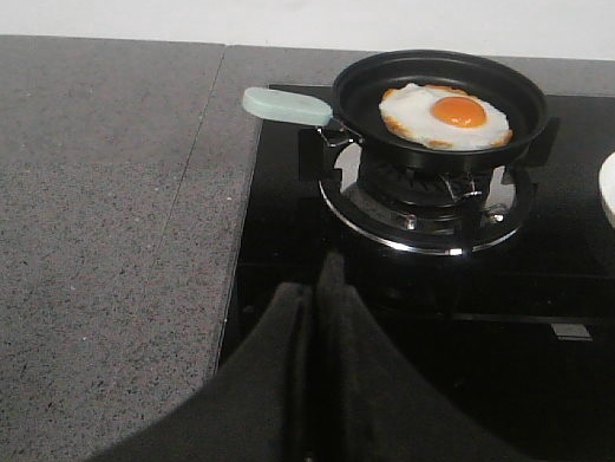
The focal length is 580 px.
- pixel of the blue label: no blue label in this image
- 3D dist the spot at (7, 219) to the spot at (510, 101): 16.2 inches
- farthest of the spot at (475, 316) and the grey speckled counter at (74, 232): the grey speckled counter at (74, 232)
